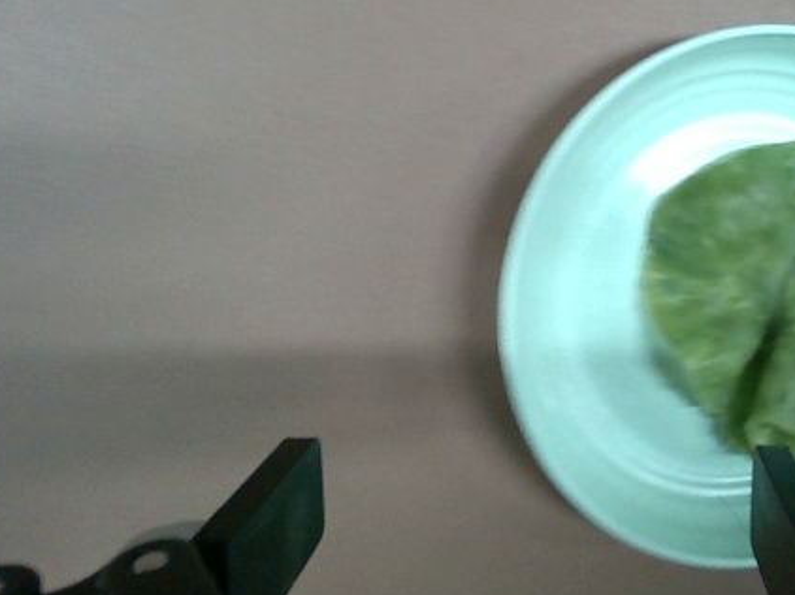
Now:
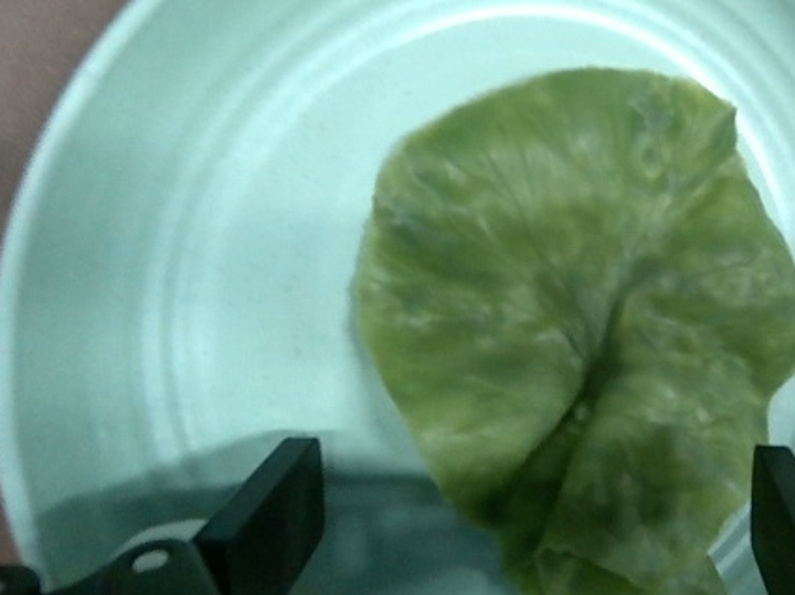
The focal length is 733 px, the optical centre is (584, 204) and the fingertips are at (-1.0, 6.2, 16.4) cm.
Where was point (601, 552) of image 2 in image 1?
[784, 423]
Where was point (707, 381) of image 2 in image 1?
out of view
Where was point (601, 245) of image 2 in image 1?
[774, 250]
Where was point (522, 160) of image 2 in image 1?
[726, 206]
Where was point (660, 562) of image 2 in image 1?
out of view
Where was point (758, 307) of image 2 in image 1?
out of view
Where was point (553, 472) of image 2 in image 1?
[754, 380]
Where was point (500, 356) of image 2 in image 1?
[719, 317]
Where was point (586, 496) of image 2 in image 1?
[772, 393]
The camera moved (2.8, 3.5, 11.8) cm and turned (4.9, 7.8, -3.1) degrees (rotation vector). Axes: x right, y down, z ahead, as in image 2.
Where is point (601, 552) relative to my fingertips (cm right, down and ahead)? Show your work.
Match in image 1: (784, 423)
Lens distortion: small
Without the rotation = (784, 423) rotated by (-4.9, -7.8, 3.1) degrees = (671, 494)
Parallax in x = 671 − 601 = 70 px
Pixels from centre = 671 − 584 = 87 px
Depth = (focal length × move right − pixels from centre × move ahead) / parallax = (733 × 2.8 − 87 × 11.8) / 70 = (2052.4 − 1026.6) / 70 = 1025.8 / 70 = 14.7 cm
Right of the camera = (x − centre x) × depth / focal length = (601 − 584) × 14.7 / 733 = 0.3 cm
Down from the camera = (y − centre y) × depth / focal length = (552 − 204) × 14.7 / 733 = 7.0 cm
Offset = (right, down, depth) − fingertips = (0.3, 7.0, 14.7) − (-1.0, 6.2, 16.4) = (1.3, 0.8, -1.7) cm
Would the fingertips close on that exact spot? yes
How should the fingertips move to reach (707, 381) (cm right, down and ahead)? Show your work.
Match in image 1: out of view, so can't triangulate
Depth by eye ≈ 17.1 cm
Right of the camera = (x − centre x) × depth / focal length = (707 − 584) × 17.1 / 733 = 2.9 cm
Down from the camera = (y − centre y) × depth / focal length = (381 − 204) × 17.1 / 733 = 4.1 cm
Offset = (right, down, depth) − fingertips = (2.9, 4.1, 17.1) − (-1.0, 6.2, 16.4) = (3.9, -2.1, 0.7) cm
Would the fingertips close on that exact spot? no
